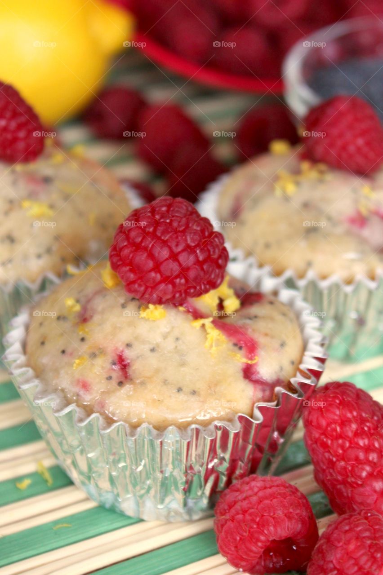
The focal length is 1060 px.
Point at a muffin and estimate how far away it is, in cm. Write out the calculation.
Location: (166, 368)
Edges: (69, 474), (253, 269)
Apparent size = √((253 - 69)² + (474 - 269)²) = 275 px
Real size ≈ 5.6 cm
Depth = focal length × real size / apparent size = 1060 × 5.6 / 275 = 21.6 cm
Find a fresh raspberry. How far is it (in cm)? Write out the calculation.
Location: (168, 253)
Edges: (113, 245), (226, 262)
Apparent size = √((226 - 113)² + (262 - 245)²) = 114 px
Real size ≈ 2.3 cm
Depth = focal length × real size / apparent size = 1060 × 2.3 / 114 = 21.4 cm
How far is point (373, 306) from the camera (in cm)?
26.1
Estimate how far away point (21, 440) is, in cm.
24.3
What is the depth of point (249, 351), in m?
0.219
